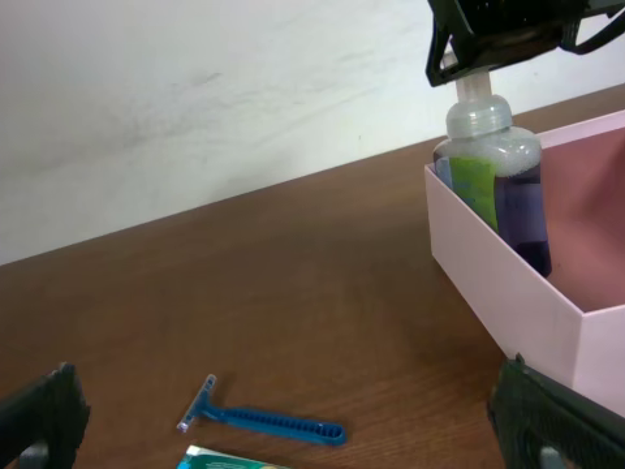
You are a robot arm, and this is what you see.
Find: distance between gripper tips and the blue razor at <266, 422>.
Answer: 21 cm
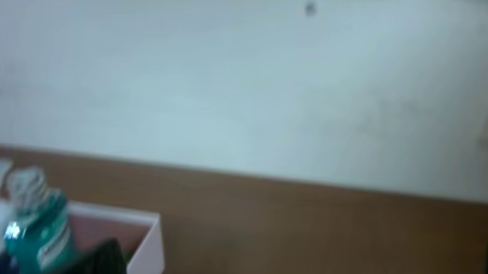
Find: distance between gripper tips and the blue mouthwash bottle at <40, 245>.
Answer: 40 cm
